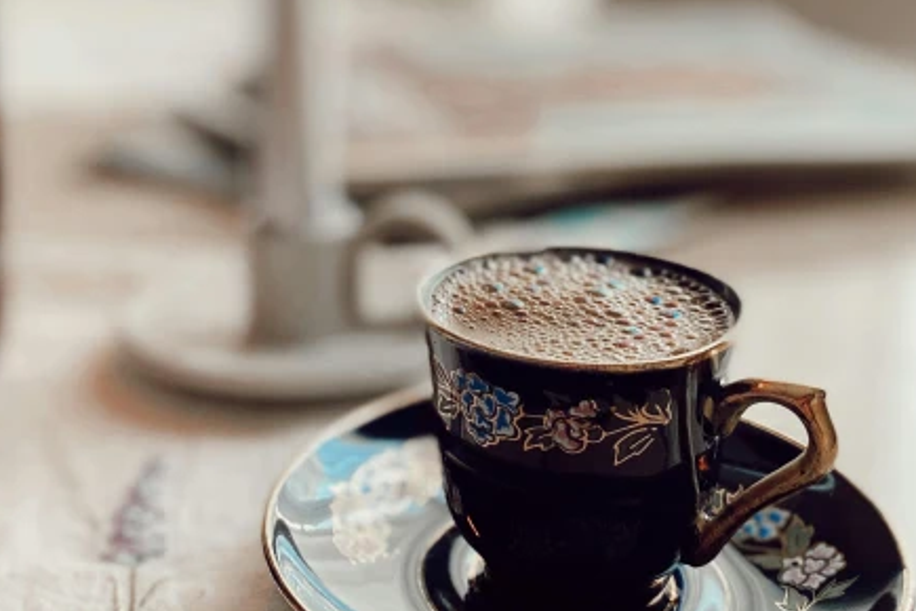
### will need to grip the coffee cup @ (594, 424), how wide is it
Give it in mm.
61 millimetres

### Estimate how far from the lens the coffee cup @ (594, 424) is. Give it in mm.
387 millimetres

